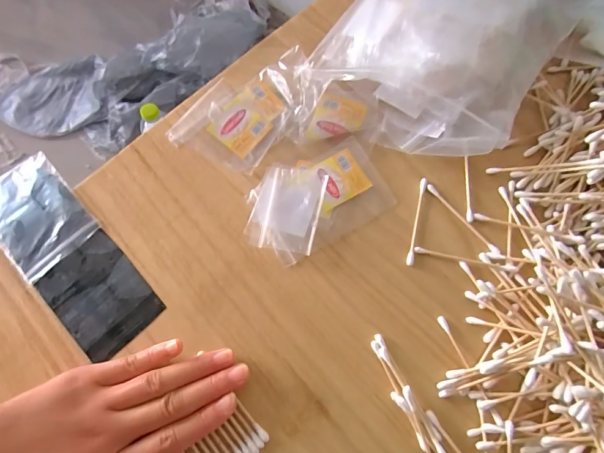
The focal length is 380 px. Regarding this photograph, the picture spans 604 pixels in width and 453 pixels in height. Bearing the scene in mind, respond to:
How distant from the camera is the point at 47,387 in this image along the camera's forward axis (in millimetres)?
233

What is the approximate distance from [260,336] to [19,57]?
45.87 inches

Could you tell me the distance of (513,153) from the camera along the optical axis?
305mm

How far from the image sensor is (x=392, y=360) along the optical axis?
24.9 centimetres

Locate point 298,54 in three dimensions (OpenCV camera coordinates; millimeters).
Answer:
(-3, -145, 318)

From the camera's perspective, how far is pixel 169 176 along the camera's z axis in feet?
1.01

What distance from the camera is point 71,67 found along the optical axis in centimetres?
95.3

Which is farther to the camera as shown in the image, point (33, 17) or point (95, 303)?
point (33, 17)

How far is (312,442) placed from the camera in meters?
0.24

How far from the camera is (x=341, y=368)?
25.3 centimetres

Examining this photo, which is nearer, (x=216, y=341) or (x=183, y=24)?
(x=216, y=341)

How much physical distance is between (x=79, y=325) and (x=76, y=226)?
7.5 cm

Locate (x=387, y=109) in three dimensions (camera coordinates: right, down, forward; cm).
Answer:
(7.1, -9.7, 31.5)

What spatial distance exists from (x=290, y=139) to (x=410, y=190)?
105 millimetres

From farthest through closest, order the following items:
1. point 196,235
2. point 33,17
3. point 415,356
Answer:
point 33,17 → point 196,235 → point 415,356

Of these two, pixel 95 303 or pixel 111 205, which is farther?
pixel 111 205

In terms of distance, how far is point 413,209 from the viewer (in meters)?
0.29

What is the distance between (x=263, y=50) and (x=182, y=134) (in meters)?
0.11

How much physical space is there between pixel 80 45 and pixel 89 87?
203 mm

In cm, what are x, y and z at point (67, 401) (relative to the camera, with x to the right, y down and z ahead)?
(-14.2, 10.6, 22.9)

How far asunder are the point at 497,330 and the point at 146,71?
88.2 centimetres

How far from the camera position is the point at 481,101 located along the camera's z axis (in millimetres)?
285

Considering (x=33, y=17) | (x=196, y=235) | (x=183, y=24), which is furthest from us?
(x=33, y=17)
